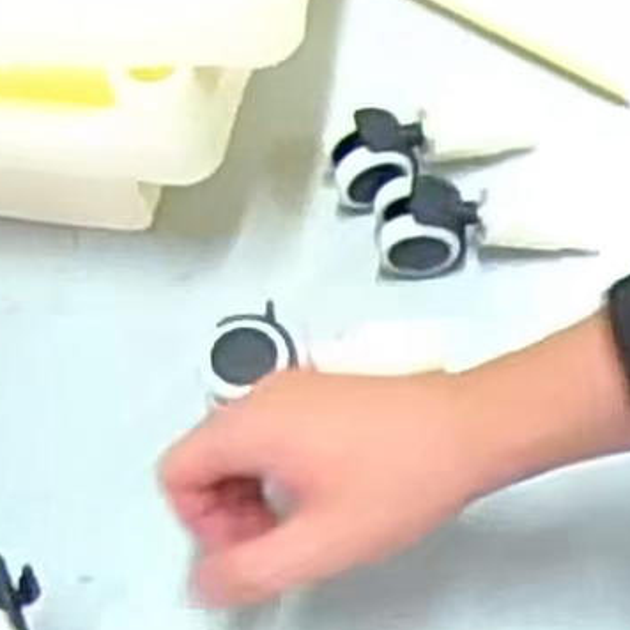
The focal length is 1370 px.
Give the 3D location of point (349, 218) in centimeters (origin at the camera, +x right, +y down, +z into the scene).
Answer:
(1.7, -4.8, 67.5)

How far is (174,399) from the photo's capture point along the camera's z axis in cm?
63.5

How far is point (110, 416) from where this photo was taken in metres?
0.64

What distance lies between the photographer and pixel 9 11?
913 mm

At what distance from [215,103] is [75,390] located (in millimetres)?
153

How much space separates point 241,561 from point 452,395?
9.2cm

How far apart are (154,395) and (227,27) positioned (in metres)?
0.40

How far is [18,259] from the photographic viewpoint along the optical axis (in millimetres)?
684

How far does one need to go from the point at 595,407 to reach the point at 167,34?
1.913 feet

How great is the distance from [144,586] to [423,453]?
0.19 m

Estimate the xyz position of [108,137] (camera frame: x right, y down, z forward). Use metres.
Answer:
(-0.089, -0.077, 0.599)

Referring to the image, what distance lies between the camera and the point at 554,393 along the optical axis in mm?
462

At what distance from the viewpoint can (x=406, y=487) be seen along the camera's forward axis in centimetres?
47.2

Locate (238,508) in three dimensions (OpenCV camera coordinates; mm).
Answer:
(-28, 72, 520)

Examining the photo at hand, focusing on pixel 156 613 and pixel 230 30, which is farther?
pixel 230 30

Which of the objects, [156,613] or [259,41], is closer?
[156,613]

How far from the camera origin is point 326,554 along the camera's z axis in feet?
1.56

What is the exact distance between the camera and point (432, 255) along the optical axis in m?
0.65

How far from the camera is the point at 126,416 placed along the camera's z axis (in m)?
0.63
